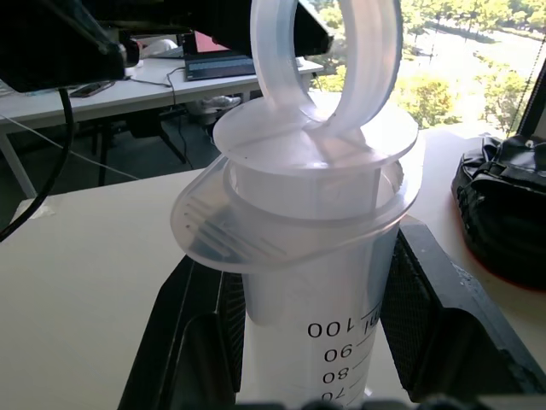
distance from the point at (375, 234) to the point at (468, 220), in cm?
Approximately 34.4 cm
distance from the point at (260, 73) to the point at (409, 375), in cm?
Approximately 6.9 cm
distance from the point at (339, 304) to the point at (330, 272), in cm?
Approximately 1.0 cm
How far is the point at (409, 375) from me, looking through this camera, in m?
Approximately 0.070 m
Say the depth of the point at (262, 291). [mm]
Approximately 73 mm
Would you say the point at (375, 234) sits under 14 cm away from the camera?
Yes
